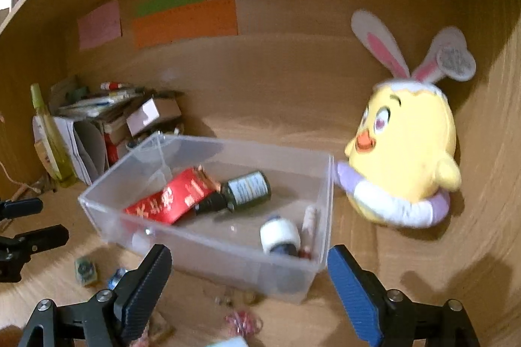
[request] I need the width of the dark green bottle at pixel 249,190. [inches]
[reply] Around 1.5 in across.
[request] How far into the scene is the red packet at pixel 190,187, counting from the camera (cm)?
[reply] Maybe 29.9 cm.
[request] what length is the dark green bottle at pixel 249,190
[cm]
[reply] I'd guess 9.5 cm.
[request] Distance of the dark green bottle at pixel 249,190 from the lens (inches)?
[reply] About 10.9 in from the camera.
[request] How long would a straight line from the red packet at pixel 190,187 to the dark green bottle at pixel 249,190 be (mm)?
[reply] roughly 80 mm
